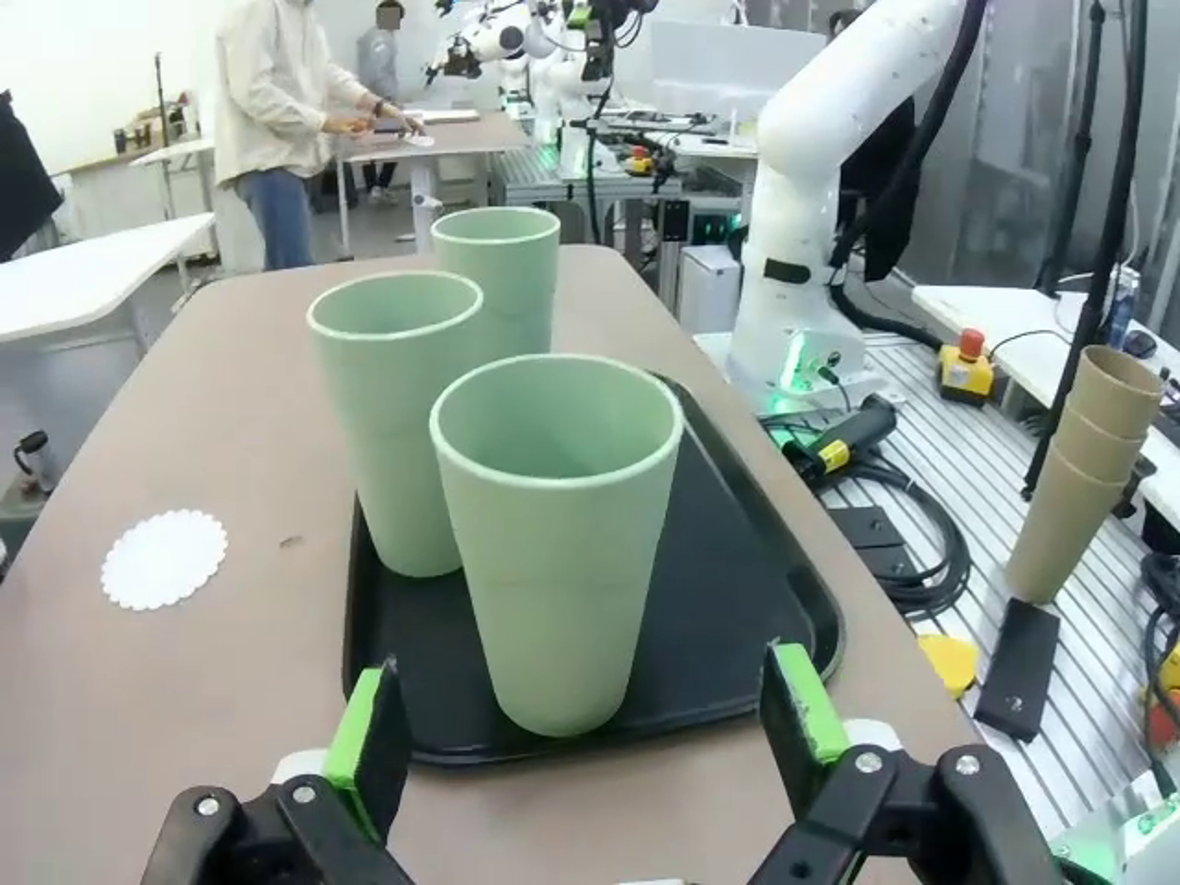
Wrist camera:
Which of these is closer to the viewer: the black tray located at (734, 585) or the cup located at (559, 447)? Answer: the cup
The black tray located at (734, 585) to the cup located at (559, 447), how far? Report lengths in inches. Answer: 6.2 in
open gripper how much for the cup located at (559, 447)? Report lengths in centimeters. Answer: 7.2 cm
